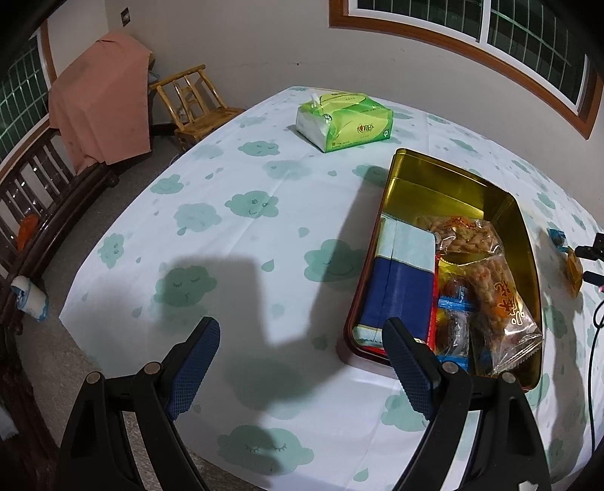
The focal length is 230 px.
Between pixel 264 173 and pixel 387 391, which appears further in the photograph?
pixel 264 173

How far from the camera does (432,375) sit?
64mm

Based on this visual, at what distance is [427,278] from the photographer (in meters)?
0.165

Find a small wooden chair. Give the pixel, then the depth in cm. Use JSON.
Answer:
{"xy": [193, 101], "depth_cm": 113.2}

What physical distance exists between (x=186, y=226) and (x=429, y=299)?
0.845ft

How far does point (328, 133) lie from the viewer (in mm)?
289

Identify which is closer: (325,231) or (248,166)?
(325,231)

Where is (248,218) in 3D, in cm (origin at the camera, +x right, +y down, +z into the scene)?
(-5.7, -4.1, 24.7)

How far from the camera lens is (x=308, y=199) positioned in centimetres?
26.0

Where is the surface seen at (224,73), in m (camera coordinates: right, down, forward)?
(-0.509, -1.218, 1.130)

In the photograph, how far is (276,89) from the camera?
3.721 ft

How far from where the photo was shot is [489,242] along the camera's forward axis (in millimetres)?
177

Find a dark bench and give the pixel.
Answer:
[34,204]

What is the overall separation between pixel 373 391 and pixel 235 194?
10.04 inches

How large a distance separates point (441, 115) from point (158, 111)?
2350 mm

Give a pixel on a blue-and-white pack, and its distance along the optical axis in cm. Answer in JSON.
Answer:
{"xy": [399, 279], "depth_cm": 16.5}

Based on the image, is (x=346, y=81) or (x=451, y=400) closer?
(x=451, y=400)

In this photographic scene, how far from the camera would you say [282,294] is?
197 mm

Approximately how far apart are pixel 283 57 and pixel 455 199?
4.258 ft

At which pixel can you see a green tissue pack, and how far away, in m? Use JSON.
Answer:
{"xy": [344, 121], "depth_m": 0.291}

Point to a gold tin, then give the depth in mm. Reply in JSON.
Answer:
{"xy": [450, 178], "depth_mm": 235}

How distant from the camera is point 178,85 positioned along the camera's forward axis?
99.7 cm
